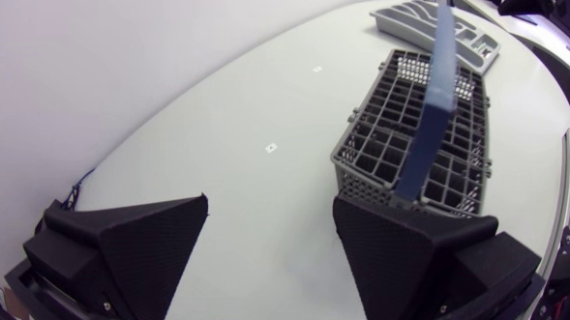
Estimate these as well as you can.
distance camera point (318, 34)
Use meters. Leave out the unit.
0.580
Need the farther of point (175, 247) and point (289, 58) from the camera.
point (289, 58)
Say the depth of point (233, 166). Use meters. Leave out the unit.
0.373
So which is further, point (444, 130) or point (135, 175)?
point (135, 175)
